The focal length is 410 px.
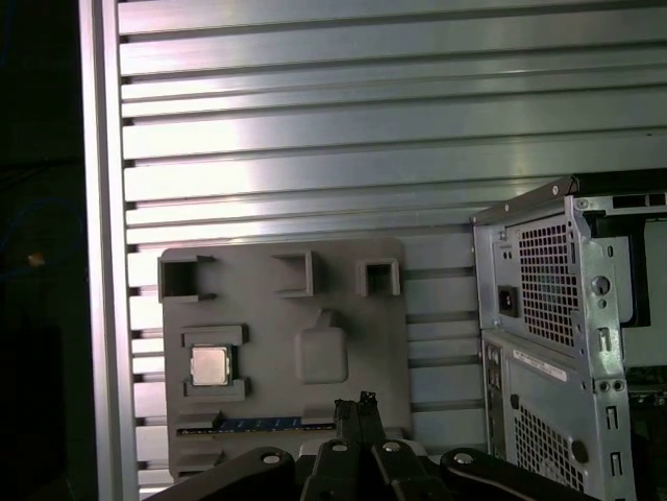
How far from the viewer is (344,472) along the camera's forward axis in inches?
3.73

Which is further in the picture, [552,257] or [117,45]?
[117,45]

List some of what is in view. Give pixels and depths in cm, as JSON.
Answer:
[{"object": "plate", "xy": [271, 325], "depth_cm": 37.1}, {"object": "cpu", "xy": [211, 366], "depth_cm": 35.7}]

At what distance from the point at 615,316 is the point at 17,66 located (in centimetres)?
169.1

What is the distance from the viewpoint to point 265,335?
37.1cm

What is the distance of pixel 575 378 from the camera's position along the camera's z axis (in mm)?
215

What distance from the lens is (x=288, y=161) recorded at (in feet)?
1.256

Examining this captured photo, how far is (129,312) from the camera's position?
1.263 feet

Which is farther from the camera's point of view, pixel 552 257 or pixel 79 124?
pixel 79 124

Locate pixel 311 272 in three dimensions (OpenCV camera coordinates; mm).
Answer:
(-18, 14, 334)

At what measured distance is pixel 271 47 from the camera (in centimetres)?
38.7

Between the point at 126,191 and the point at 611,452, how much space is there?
41.0cm

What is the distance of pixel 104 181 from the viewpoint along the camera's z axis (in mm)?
387

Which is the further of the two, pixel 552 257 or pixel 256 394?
pixel 256 394

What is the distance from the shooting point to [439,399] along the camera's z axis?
1.219 ft

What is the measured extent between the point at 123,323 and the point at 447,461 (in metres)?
0.357

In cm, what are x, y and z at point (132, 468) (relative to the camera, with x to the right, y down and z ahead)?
(-18.5, 19.6, 37.6)

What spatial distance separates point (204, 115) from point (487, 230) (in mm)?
281
